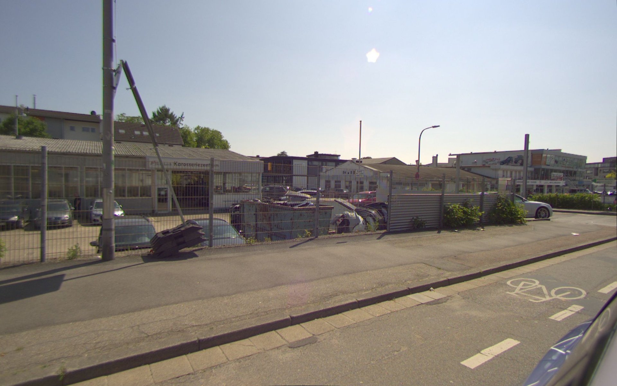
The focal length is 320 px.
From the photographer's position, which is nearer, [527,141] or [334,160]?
[527,141]

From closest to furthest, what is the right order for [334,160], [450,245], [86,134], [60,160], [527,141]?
[450,245], [60,160], [527,141], [86,134], [334,160]

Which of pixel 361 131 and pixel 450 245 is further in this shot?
pixel 361 131

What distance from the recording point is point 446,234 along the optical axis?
8829mm

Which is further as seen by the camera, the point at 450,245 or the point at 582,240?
the point at 582,240

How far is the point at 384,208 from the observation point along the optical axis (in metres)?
8.69

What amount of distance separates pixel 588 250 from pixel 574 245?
0.30 m

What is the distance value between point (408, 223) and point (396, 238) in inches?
64.9

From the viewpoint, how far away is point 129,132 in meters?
59.3

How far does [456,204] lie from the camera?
34.7 ft

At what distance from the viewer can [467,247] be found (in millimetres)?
7587

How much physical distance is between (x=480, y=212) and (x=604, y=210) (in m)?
19.4

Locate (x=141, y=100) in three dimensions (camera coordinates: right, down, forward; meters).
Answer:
(-2.63, -1.37, 5.13)

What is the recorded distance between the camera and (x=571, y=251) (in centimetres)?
821

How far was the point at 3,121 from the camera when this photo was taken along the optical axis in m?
45.4

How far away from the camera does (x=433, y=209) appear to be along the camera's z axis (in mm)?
10006

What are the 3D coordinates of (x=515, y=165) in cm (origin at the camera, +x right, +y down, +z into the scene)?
(4538, -488, 6854)

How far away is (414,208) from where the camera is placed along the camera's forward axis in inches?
373

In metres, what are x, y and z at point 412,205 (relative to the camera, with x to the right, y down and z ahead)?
(3.21, 0.46, 9.44)

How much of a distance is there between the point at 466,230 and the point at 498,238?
107 centimetres

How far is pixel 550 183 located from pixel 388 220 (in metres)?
71.4

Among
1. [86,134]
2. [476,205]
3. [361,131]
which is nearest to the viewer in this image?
[476,205]

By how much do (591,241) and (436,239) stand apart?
5000mm
